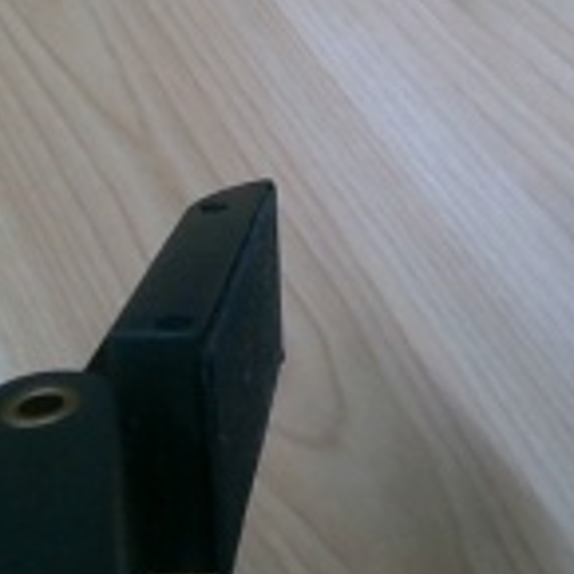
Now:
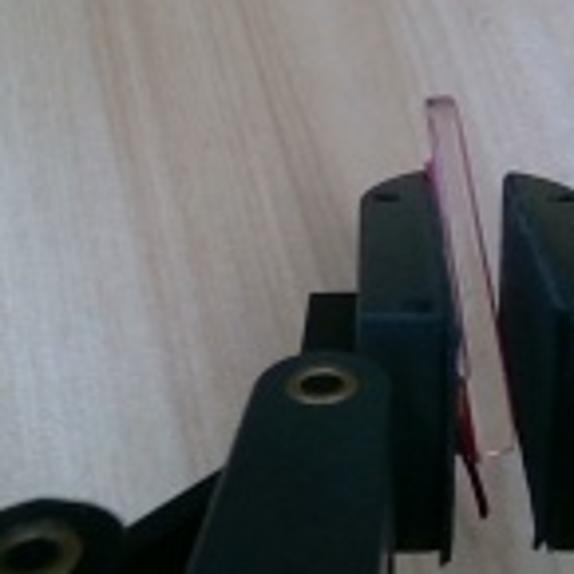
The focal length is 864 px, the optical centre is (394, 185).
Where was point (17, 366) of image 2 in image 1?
out of view
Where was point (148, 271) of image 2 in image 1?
out of view
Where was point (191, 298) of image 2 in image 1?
out of view
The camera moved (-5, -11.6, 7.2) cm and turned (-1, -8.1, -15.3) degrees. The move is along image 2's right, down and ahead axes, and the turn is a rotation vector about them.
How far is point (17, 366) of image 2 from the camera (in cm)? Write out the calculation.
Match in image 1: out of view, so can't triangulate
Estimated depth ~ 12.9 cm
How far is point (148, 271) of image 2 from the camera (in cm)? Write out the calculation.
Match in image 1: out of view, so can't triangulate
Estimated depth ~ 13.8 cm
